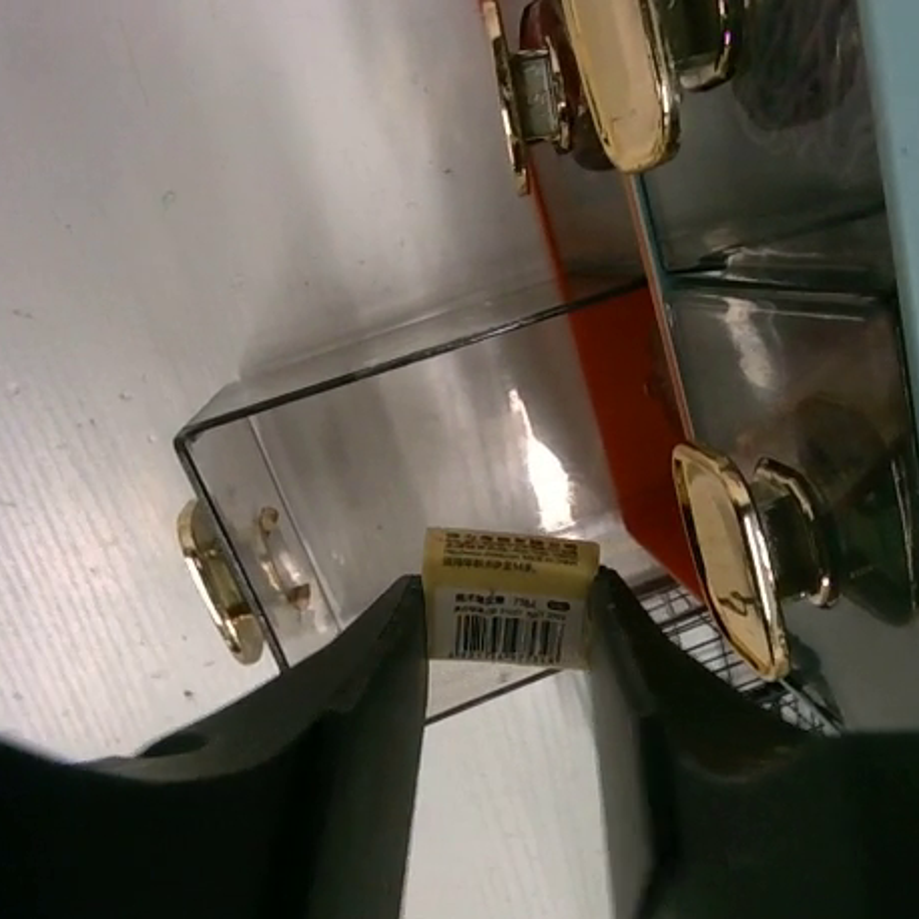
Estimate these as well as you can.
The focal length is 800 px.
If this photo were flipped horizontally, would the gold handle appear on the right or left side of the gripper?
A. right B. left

A.

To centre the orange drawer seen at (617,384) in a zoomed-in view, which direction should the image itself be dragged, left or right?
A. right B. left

B.

